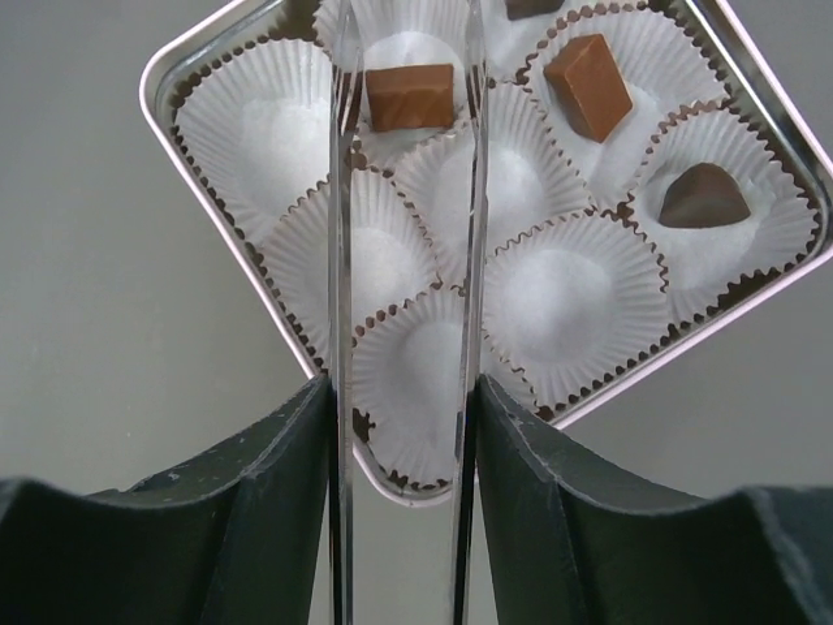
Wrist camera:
Suppose the photo is turned upside down. Does the brown chocolate seen at 586,78 end up nearer the bottom than the cream chocolate seen at 704,198? Answer in JSON.
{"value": "yes"}
Reading the photo as a north-up map, which of the cream chocolate seen at 704,198 or the brown chocolate seen at 586,78 would you reach first when walking in from its southern edge? Answer in JSON.
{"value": "the cream chocolate"}
